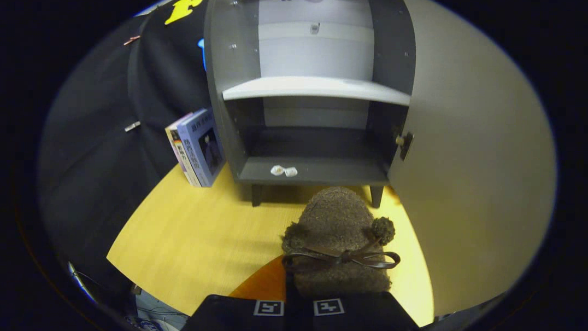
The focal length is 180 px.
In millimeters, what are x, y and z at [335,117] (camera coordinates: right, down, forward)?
(136, -187, 570)

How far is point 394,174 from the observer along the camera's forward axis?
327mm

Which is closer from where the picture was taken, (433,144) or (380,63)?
(433,144)

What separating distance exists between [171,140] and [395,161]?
0.568m

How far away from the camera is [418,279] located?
0.231 meters

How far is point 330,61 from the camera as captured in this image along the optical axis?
17.60 inches

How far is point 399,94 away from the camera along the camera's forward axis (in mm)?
275

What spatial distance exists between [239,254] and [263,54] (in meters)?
0.622

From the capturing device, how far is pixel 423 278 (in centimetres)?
23.0

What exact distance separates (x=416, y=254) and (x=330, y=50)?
0.664 m

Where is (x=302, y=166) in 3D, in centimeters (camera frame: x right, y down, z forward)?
(1.9, 0.1, 40.0)

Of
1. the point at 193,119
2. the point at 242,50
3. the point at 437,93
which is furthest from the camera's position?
the point at 193,119

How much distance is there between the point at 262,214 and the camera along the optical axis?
0.436m

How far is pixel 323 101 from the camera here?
54.1cm

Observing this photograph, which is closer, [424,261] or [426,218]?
[426,218]

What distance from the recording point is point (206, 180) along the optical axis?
0.520m

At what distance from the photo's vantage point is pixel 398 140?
11.77 inches

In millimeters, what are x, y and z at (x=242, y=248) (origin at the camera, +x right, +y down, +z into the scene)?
(-117, 207, 346)

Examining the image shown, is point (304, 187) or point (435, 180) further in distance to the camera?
point (304, 187)

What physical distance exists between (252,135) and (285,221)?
27.2cm

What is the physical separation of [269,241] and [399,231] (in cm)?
31.6

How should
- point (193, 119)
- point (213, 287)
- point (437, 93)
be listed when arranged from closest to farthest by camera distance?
point (437, 93)
point (213, 287)
point (193, 119)

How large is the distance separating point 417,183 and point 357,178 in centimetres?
13.3
